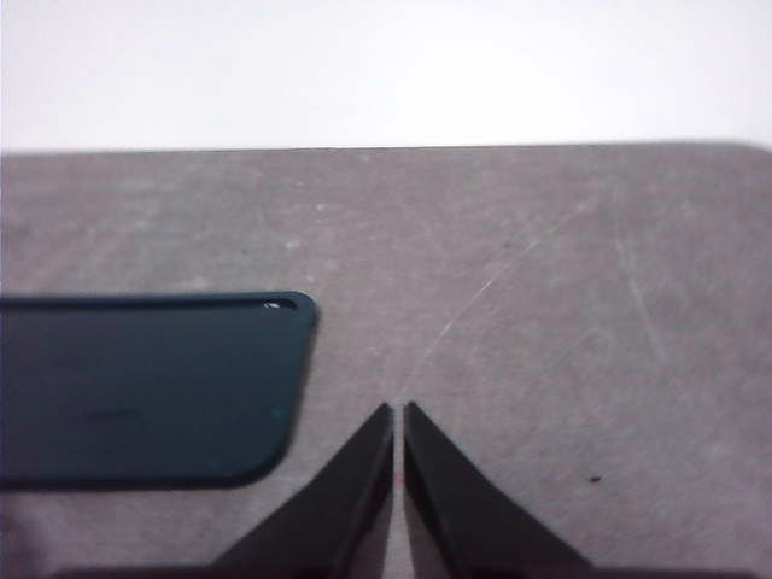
Measured sideways from the fingers, the position of the black tray at (133,387) is 15 centimetres left.
The black tray at (133,387) lies at roughly 32 centimetres from the camera.
